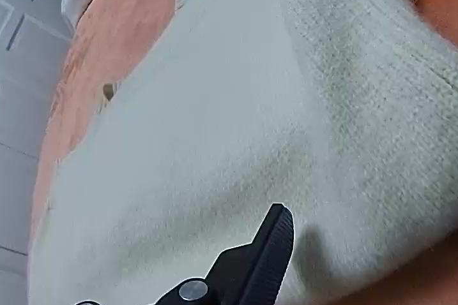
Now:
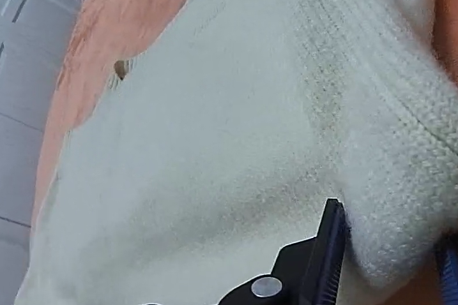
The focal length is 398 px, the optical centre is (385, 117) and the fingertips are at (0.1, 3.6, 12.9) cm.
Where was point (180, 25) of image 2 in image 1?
[166, 42]
